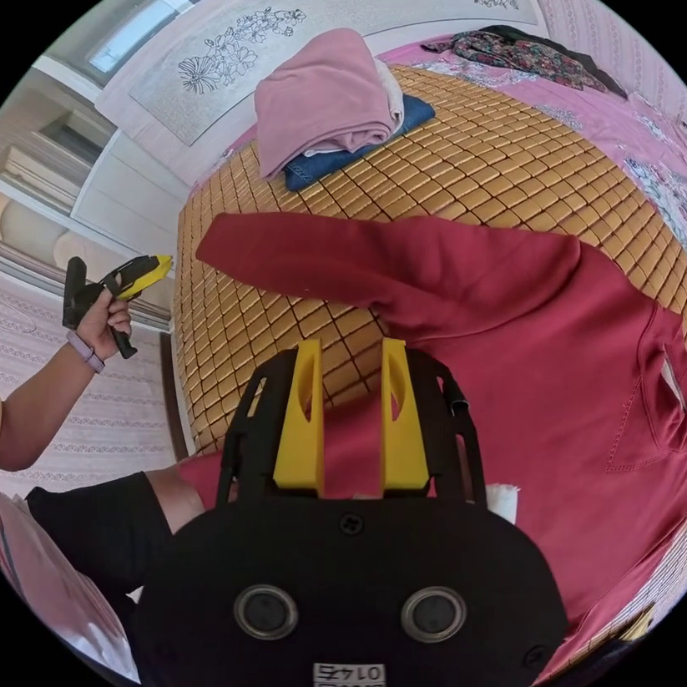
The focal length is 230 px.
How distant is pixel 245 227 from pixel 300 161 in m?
0.140

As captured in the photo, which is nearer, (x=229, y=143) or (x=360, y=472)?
(x=360, y=472)

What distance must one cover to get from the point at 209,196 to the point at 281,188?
29.5 centimetres

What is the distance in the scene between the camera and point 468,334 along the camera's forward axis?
17.7 cm

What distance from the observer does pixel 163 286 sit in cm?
136.6

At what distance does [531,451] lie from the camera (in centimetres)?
14.7

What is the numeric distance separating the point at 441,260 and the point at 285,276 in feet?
0.587

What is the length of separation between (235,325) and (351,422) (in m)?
0.214

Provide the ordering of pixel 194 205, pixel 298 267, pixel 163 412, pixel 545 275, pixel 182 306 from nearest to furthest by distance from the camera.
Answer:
pixel 545 275
pixel 298 267
pixel 182 306
pixel 194 205
pixel 163 412

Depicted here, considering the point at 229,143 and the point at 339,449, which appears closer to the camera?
the point at 339,449

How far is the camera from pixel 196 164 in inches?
21.86

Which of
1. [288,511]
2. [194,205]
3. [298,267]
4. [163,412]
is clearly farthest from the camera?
[163,412]

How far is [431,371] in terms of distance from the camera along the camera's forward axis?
0.092 m

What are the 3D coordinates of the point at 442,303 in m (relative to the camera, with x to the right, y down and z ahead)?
(0.084, -0.034, 0.189)

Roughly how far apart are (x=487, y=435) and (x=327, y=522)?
0.571 ft

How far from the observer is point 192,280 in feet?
1.308

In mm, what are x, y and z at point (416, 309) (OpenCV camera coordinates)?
(63, -29, 194)

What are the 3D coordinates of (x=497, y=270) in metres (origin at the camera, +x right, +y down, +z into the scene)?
(0.138, -0.065, 0.177)

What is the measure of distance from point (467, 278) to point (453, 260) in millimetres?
21

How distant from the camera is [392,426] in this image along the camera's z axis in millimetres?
73

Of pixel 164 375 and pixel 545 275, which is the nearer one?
pixel 545 275

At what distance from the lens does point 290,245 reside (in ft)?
0.950

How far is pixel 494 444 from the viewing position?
0.160 metres
